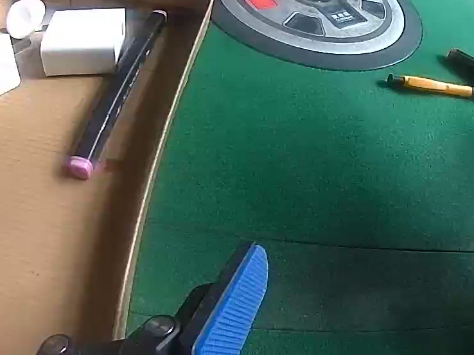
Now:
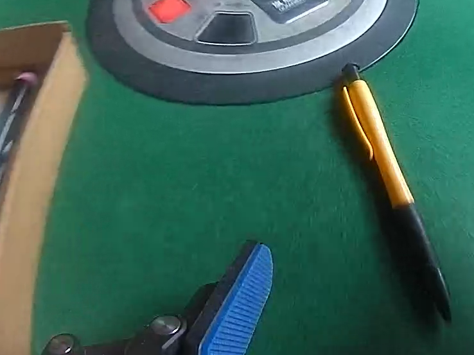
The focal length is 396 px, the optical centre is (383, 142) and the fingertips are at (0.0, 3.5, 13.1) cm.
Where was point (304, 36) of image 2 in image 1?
[352, 39]
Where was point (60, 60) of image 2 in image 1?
[208, 7]
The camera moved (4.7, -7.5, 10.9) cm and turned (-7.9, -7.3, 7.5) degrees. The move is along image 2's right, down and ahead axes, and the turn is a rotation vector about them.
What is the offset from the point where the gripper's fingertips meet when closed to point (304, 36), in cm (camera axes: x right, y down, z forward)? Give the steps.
Same point in image 1: (352, 39)
Lens distortion: small
Corrected for the turn = (352, 39) rotated by (7.9, 7.3, -7.5) degrees = (385, -19)
Parallax in x = 385 - 304 = 81 px
Pixels from centre = 385 - 383 = 2 px
Depth = (focal length * move right - pixels from centre * move ahead) / parallax = (396 * 4.7 - 2 * 10.9) / 81 = (1861.2 - 21.8) / 81 = 1839.4 / 81 = 22.7 cm
Right of the camera: about -4.7 cm
Down from the camera: about -6.3 cm
From the fingertips = (right, down, depth) - fingertips = (-4.7, -6.3, 22.7) - (0.0, 3.5, 13.1) = (-4.7, -9.8, 9.6) cm
Would the fingertips close on that exact spot? no
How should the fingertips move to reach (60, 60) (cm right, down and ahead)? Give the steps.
Same point in image 1: (208, 7)
Lens distortion: too large to triangulate
Depth: about 13.7 cm
Right of the camera: about -15.2 cm
Down from the camera: about -3.8 cm
From the fingertips = (right, down, depth) - fingertips = (-15.2, -3.8, 13.7) - (0.0, 3.5, 13.1) = (-15.2, -7.3, 0.6) cm
Would the fingertips close on that exact spot? no
